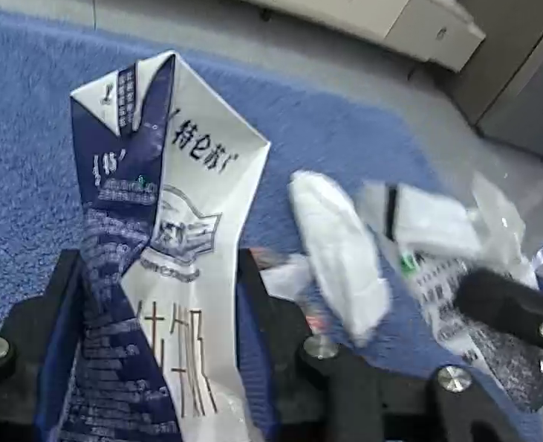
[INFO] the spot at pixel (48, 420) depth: 7 centimetres
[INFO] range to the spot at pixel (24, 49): 26 centimetres
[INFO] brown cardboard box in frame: false
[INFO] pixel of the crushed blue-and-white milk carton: (163, 296)
